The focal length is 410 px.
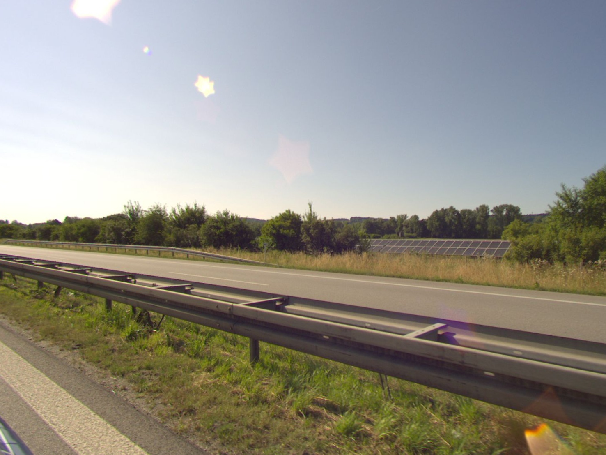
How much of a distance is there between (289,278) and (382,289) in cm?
452

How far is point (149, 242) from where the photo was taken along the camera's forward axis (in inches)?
2123

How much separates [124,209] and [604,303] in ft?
191

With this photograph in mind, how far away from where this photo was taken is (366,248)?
3187cm

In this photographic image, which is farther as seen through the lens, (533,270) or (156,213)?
(156,213)

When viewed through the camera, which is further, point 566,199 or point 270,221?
point 566,199

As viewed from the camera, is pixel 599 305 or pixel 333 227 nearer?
pixel 599 305

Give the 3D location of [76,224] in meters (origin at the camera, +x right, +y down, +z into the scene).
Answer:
(-37.41, -0.56, 69.42)

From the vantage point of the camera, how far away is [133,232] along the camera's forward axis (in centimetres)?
5669

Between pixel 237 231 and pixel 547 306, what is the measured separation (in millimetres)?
32881

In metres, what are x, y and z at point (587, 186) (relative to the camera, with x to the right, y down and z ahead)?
(47.57, -6.59, 66.44)

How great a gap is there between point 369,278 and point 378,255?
10030 mm

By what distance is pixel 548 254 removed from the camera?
22246mm

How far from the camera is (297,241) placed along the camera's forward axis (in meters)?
35.2

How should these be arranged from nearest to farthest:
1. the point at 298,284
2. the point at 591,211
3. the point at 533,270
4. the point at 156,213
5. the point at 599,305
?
the point at 599,305, the point at 298,284, the point at 533,270, the point at 156,213, the point at 591,211

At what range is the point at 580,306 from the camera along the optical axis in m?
9.24

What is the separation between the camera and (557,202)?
69923 mm

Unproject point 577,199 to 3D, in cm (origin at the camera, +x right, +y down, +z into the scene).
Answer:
(4629, -460, 6722)

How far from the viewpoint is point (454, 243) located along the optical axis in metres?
44.9

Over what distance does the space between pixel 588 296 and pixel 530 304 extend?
10.9 ft

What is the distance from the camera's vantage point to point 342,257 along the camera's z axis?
2735cm

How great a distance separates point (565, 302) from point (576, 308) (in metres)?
1.13

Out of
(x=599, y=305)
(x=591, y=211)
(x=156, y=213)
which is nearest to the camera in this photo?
(x=599, y=305)
